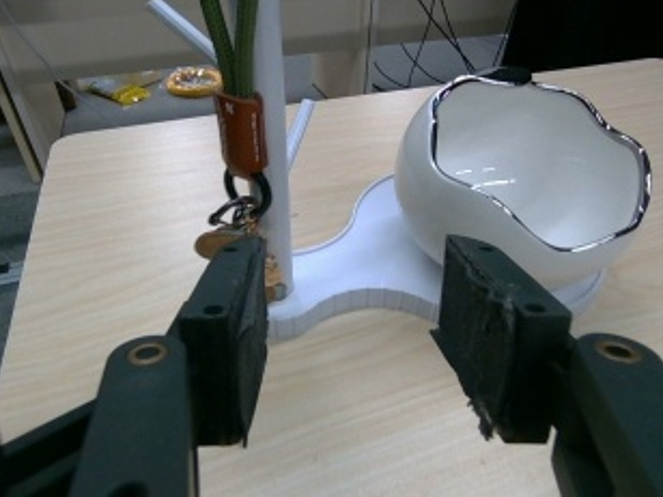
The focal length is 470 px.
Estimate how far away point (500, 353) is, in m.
0.076
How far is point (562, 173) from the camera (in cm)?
30.0
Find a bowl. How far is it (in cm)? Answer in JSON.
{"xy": [522, 177], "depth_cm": 31.0}
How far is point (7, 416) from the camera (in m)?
0.224
